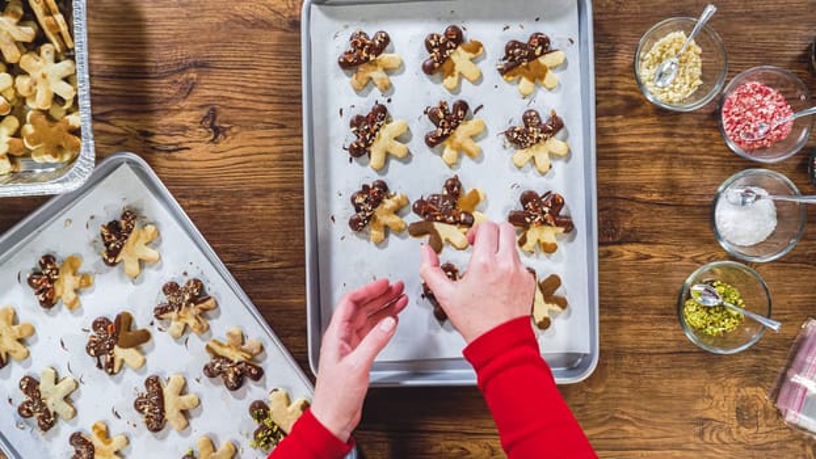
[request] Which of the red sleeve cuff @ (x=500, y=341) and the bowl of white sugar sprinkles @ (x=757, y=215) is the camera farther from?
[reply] The bowl of white sugar sprinkles.
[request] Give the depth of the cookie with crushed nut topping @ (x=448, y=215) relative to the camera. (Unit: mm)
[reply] 1015 millimeters.
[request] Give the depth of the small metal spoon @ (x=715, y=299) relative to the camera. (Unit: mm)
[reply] 1005 millimeters.
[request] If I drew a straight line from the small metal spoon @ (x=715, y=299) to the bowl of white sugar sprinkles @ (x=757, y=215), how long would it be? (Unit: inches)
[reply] 4.0 inches.
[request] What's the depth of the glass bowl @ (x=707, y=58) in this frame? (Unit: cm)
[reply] 101.8 centimeters.
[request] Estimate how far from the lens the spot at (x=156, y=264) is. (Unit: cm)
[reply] 103.9 centimeters.
